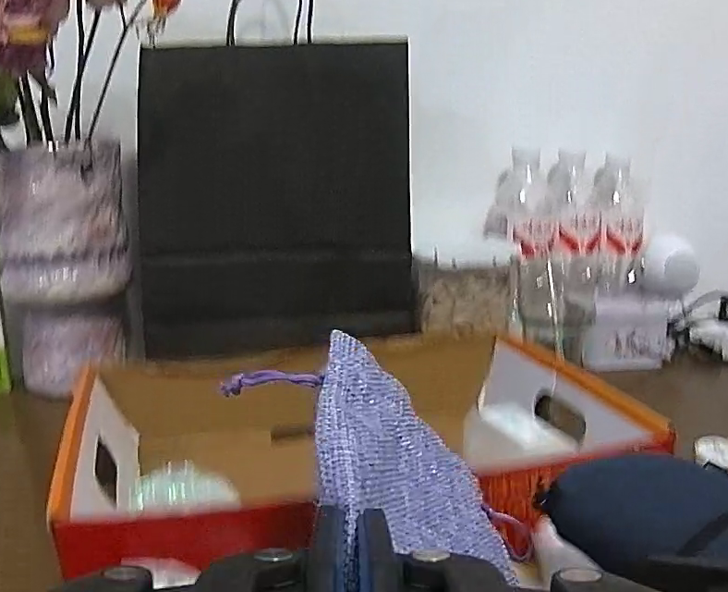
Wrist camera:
**Is pixel (196, 118) less than 30 cm out from the lens? (Y/N)**
N

**If I'm looking through this camera, how far away is pixel (612, 98)?**
80.4 cm

**Distance of pixel (65, 290) from the lens?**
59.9 cm

**Judging from the image, how far is pixel (216, 121) from pixel (612, 98)?**
49.0 cm

**What distance separates pixel (287, 492) from the camera?**
44.9 cm

**Tell me the distance from the viewpoint to pixel (216, 121).**
62.0 cm

**Give me the depth of pixel (162, 65).**
60.1 cm

**What's the distance to pixel (399, 299) from the camera position?**
67.4 cm

